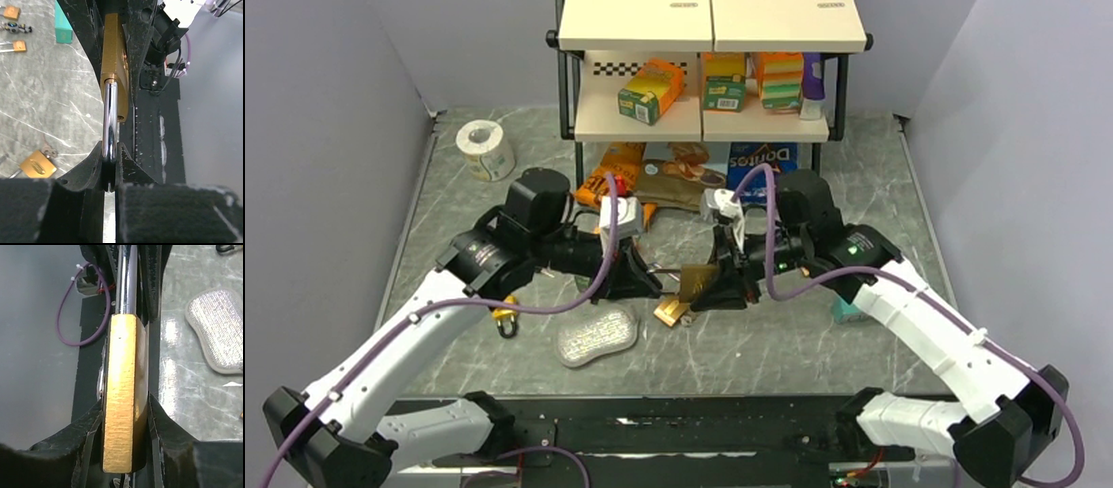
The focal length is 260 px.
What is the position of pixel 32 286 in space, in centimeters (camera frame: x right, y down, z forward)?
(-21.1, -19.1, 62.3)

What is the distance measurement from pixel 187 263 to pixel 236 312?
14.9 cm

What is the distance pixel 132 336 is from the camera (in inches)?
3.61

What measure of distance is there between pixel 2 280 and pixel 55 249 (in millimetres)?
163

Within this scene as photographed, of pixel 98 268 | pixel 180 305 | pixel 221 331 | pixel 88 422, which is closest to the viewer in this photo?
pixel 88 422

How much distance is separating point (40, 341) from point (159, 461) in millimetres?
525

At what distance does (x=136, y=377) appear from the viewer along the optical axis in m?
0.09

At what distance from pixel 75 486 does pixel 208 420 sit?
339 mm

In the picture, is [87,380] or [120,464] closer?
[120,464]

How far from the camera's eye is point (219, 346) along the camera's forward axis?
38.6 centimetres

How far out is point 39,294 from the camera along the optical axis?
1.976 ft

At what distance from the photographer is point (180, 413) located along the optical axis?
0.39 metres

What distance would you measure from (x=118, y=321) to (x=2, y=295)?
0.65m

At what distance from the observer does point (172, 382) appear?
1.358 ft

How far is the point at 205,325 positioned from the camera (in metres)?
0.41

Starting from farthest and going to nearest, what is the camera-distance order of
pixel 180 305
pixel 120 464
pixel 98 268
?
1. pixel 98 268
2. pixel 180 305
3. pixel 120 464

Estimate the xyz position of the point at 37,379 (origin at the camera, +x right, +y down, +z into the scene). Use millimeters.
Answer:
(-167, 26, 521)

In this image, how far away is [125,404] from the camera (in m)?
0.08

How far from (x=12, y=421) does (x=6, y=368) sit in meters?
0.12

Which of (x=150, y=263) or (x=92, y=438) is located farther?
(x=150, y=263)

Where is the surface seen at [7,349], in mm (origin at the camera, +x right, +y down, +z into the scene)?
(-252, -38, 583)

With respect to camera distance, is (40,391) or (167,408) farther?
(40,391)

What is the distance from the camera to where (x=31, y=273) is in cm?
63.9
